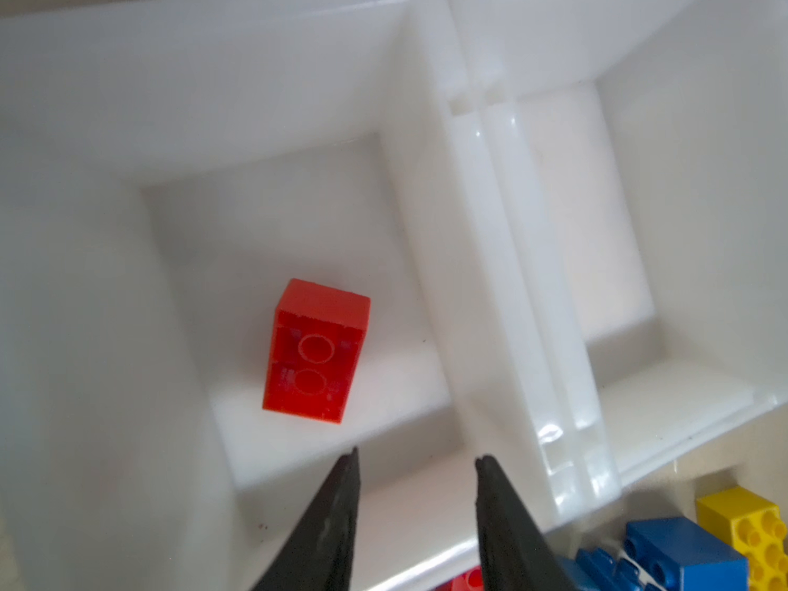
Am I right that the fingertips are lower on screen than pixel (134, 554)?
no
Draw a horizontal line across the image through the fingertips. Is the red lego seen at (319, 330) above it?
yes
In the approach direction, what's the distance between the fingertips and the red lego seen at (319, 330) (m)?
0.046 m
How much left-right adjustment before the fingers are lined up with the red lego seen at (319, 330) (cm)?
3.6 cm to the left
